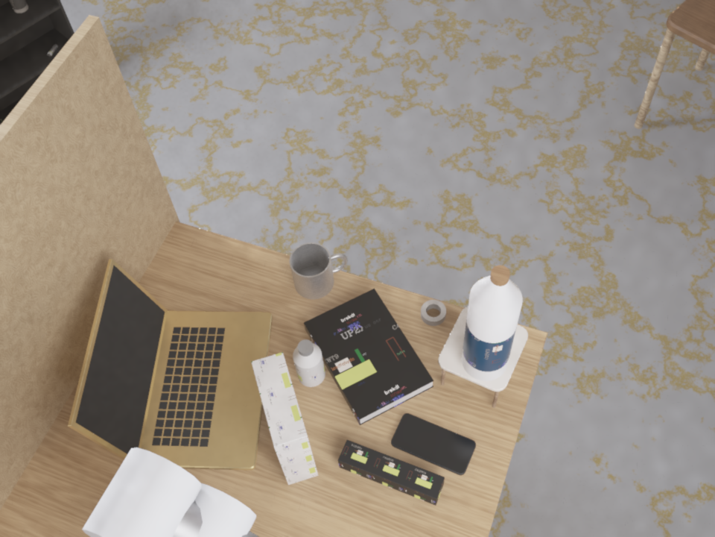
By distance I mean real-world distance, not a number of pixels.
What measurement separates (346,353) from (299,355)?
0.123 m

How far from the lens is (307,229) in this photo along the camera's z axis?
2.671 metres

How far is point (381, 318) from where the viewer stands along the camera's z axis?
5.610 feet

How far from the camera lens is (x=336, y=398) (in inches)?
64.88

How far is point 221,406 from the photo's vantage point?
163.8 cm

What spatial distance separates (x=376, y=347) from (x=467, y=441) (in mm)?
261

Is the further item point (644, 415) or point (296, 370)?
point (644, 415)

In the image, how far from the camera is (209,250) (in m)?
1.859

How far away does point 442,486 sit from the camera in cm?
153.5

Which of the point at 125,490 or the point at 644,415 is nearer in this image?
the point at 125,490

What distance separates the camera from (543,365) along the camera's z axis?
2368mm

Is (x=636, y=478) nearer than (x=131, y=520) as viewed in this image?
No

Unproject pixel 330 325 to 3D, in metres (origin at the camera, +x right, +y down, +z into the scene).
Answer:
(-0.057, 0.119, 1.706)

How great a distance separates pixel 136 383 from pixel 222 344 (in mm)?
194

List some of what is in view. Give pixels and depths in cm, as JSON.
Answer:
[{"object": "box", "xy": [284, 418], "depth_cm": 141.0}]

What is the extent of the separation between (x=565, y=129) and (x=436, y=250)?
2.249ft

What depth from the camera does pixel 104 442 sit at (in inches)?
58.82

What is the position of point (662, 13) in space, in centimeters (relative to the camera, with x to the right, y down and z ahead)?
(117.4, -98.2, 313.9)
